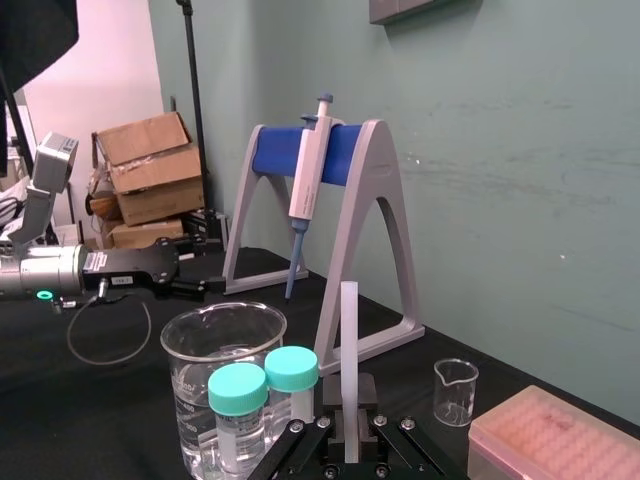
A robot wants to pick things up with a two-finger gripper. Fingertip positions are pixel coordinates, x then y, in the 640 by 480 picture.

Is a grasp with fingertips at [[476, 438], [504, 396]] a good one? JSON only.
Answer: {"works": false, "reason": "misses"}

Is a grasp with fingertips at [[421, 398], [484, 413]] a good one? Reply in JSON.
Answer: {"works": true}

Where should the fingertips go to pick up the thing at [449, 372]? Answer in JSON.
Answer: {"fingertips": [[421, 391], [487, 404]]}

